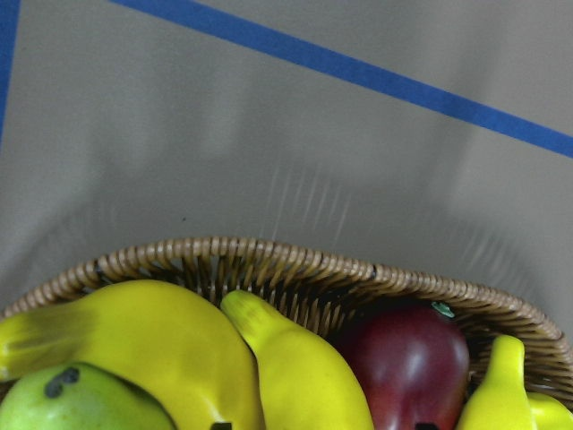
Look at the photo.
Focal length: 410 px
<question>Work out how far the point at (477, 150) is from the camera's viewpoint. Use millimeters.</question>
<answer>About 206 millimetres</answer>
<question>Work out how far the point at (376, 186) is from the camera's viewpoint. Use millimeters.</question>
<answer>About 201 millimetres</answer>
<question>Work out how far the point at (84, 161) is from the camera's viewpoint. Use millimeters.</question>
<answer>About 172 millimetres</answer>
<question>Work out how far the point at (275, 119) is from the camera's viewpoint. Use millimeters.</question>
<answer>About 182 millimetres</answer>
<question>Work out how far the point at (288, 297) is from the camera's viewpoint. Use millimeters.</question>
<answer>About 198 millimetres</answer>
<question>Work out how far the point at (518, 150) is from the camera's viewpoint. Use millimeters.</question>
<answer>About 211 millimetres</answer>
<question>Distance of the point at (425, 219) from the lens in millimeters?</question>
<answer>About 212 millimetres</answer>
<question>what's the real distance the point at (518, 150) to the point at (275, 119)
Use millimeters.</question>
<answer>About 127 millimetres</answer>
